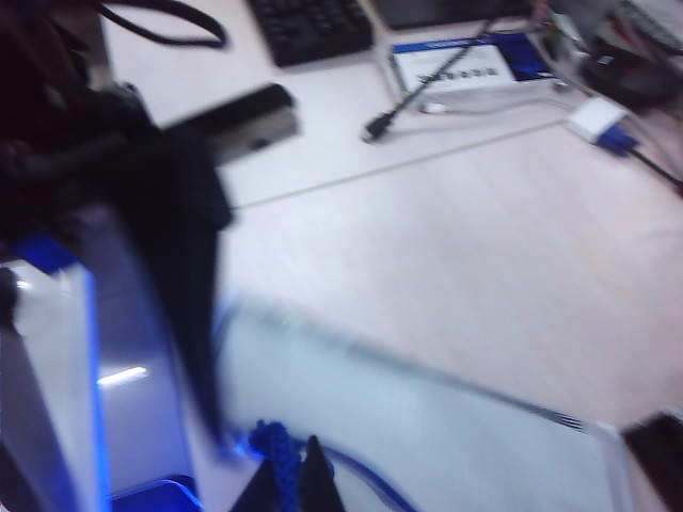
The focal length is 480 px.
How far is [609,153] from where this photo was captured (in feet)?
1.83

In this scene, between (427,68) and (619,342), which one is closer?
(619,342)

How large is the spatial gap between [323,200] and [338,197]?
0.63 inches

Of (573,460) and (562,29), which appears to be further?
(562,29)

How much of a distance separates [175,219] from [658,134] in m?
0.62

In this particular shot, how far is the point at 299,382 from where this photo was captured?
1.289 ft

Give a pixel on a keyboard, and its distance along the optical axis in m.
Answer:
[310, 26], 0.630 m

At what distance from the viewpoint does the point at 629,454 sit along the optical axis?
14.92 inches

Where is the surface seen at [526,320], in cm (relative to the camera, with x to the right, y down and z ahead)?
(16.2, 6.0, 44.1)

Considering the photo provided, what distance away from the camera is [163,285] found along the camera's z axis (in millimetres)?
126

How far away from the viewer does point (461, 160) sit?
1.792 feet

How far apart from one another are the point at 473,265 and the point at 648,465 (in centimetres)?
21.1

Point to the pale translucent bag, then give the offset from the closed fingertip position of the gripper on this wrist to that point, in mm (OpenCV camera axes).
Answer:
(428,417), offset (73, 92, 289)

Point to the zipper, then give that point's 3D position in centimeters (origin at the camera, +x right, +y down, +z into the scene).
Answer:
(379,485), at (2.3, 16.9, 35.6)

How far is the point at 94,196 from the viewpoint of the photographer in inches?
5.78

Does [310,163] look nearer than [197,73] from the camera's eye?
Yes

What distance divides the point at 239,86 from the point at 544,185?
38.1 cm

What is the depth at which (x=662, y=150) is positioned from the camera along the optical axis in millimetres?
557

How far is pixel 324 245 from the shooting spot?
480 millimetres

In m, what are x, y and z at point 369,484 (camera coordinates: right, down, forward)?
(0.016, 0.168, 0.356)
